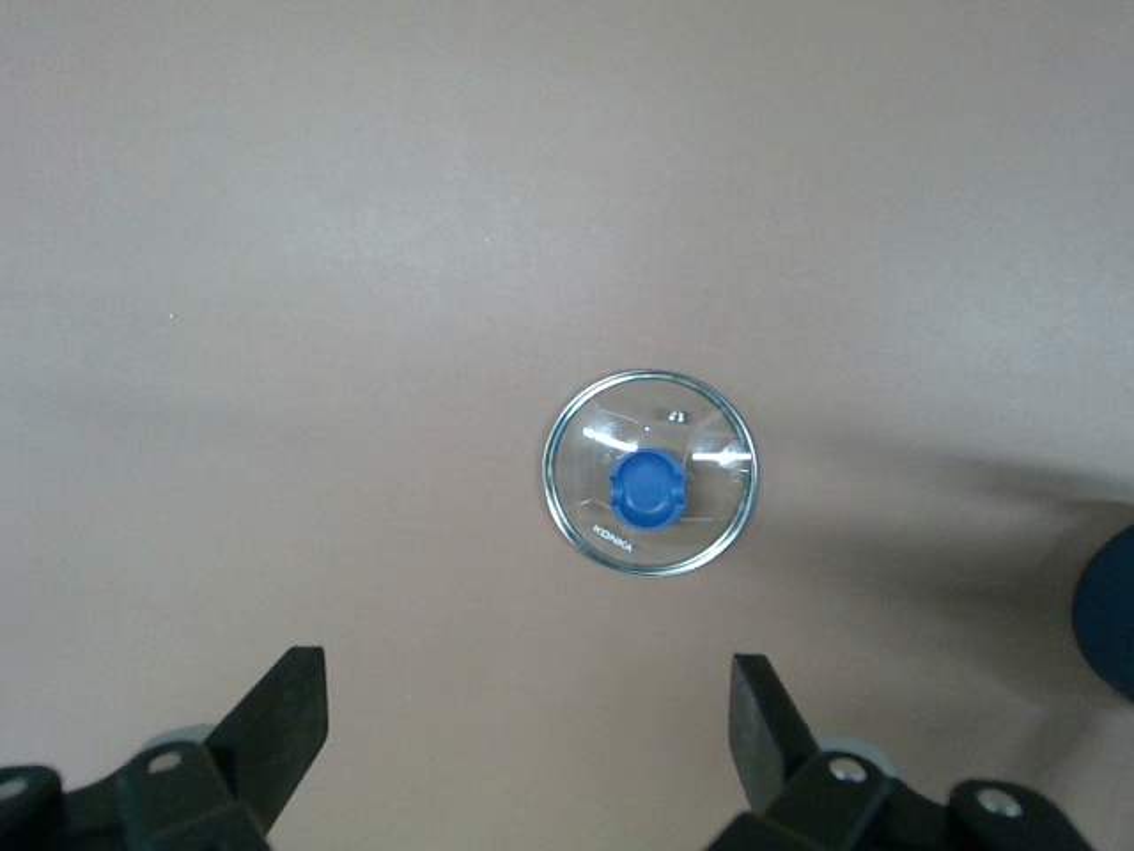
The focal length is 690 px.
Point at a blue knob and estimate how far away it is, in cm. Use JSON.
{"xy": [647, 479], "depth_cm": 51.4}
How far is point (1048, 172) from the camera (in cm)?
50.1
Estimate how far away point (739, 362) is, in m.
0.545
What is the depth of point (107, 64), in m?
0.564
